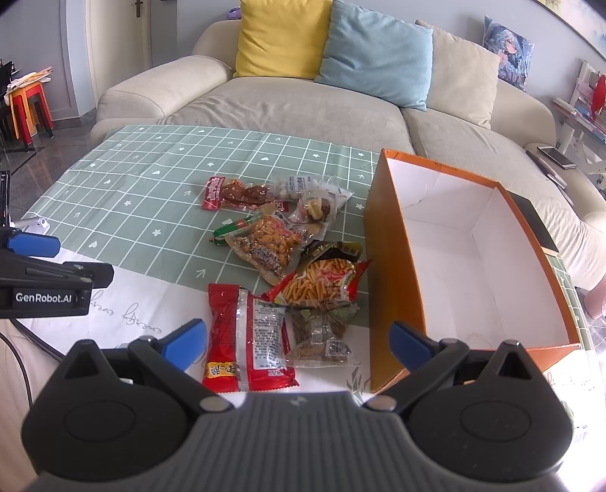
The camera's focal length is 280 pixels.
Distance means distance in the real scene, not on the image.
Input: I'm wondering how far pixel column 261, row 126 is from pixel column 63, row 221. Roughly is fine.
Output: Estimated: 20 inches.
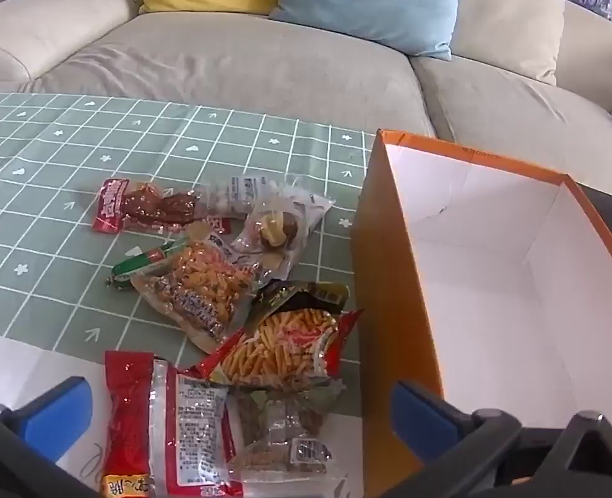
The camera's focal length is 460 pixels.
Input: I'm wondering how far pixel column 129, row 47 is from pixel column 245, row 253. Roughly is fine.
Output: Estimated: 24 inches.
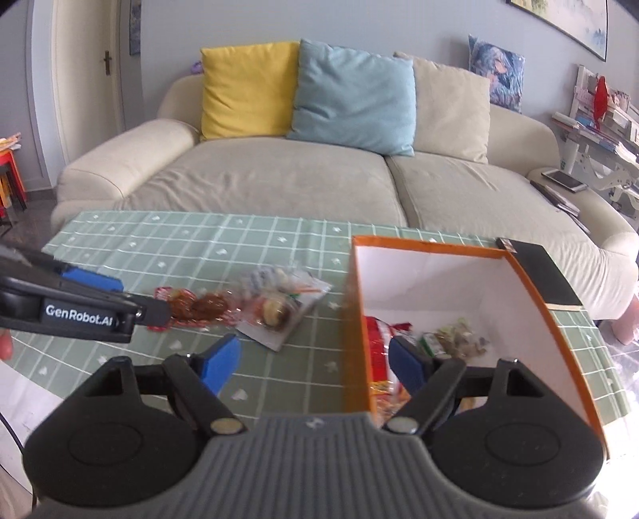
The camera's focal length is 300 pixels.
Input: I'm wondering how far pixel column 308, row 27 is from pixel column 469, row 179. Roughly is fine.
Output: Estimated: 38 inches.
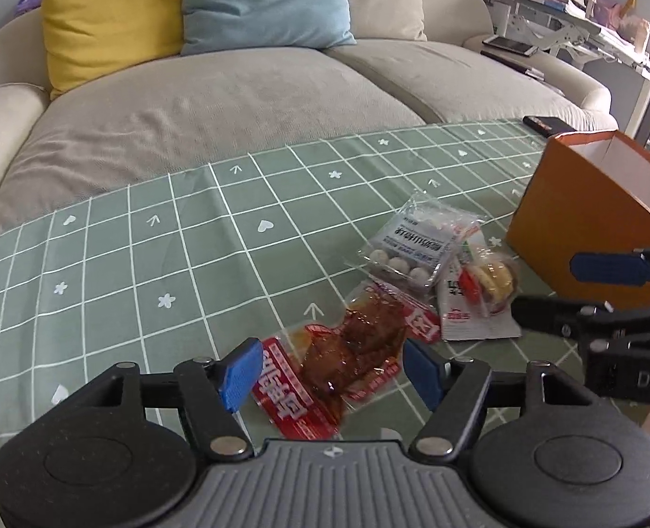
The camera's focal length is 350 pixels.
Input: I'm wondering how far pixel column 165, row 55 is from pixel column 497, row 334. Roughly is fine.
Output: Estimated: 35 inches.
